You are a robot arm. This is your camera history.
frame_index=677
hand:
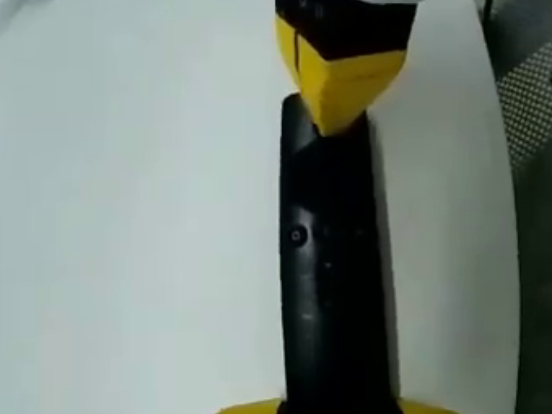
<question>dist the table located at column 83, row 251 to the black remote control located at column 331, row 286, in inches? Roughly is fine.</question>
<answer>A string stretched from the table located at column 83, row 251 to the black remote control located at column 331, row 286 would measure 5 inches.</answer>
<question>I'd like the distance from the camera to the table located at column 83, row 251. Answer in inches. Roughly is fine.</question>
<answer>The table located at column 83, row 251 appears at a camera distance of 7 inches.</answer>
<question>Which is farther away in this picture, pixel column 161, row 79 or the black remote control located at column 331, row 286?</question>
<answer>Measured from the camera, the farther of pixel column 161, row 79 and the black remote control located at column 331, row 286 is pixel column 161, row 79.</answer>
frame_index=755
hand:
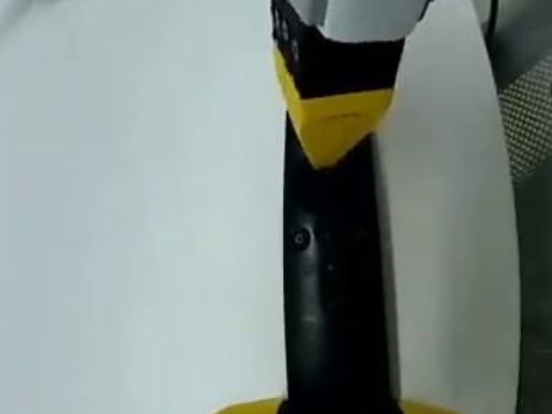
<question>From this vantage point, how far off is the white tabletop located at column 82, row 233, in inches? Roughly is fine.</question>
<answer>The camera sees the white tabletop located at column 82, row 233 at a depth of 7 inches.</answer>
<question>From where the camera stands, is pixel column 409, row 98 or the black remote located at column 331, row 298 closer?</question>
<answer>When pixel column 409, row 98 and the black remote located at column 331, row 298 are compared by distance to the camera, the closer is the black remote located at column 331, row 298.</answer>
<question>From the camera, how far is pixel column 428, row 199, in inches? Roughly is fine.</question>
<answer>Looking through the camera, pixel column 428, row 199 is about 6 inches away.</answer>
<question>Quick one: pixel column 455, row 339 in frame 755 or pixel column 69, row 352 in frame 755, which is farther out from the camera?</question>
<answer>Depth comparison of pixel column 69, row 352 in frame 755 and pixel column 455, row 339 in frame 755: the farther is pixel column 69, row 352 in frame 755.</answer>
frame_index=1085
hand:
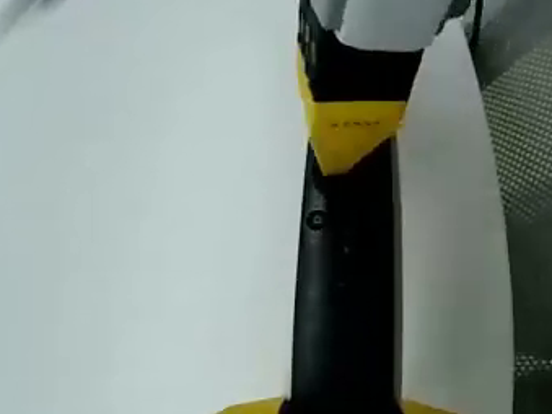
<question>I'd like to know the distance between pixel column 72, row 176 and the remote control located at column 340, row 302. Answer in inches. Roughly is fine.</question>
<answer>Measured point to point, pixel column 72, row 176 and the remote control located at column 340, row 302 are 7 inches apart.</answer>
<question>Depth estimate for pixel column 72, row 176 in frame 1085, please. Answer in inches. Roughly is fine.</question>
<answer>The z-distance from the camera to pixel column 72, row 176 in frame 1085 is 8 inches.</answer>
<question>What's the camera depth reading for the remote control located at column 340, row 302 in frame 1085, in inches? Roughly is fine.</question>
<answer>The estimated depth of the remote control located at column 340, row 302 in frame 1085 from the camera is 5 inches.</answer>
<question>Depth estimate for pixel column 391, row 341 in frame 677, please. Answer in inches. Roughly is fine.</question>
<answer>Pixel column 391, row 341 in frame 677 sits 5 inches from the camera.</answer>
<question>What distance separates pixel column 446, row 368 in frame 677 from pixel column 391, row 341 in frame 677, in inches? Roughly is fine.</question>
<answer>Straight-line distance, pixel column 446, row 368 in frame 677 to pixel column 391, row 341 in frame 677: 1 inch.</answer>
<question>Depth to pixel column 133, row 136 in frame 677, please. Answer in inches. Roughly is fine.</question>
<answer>Pixel column 133, row 136 in frame 677 sits 7 inches from the camera.</answer>
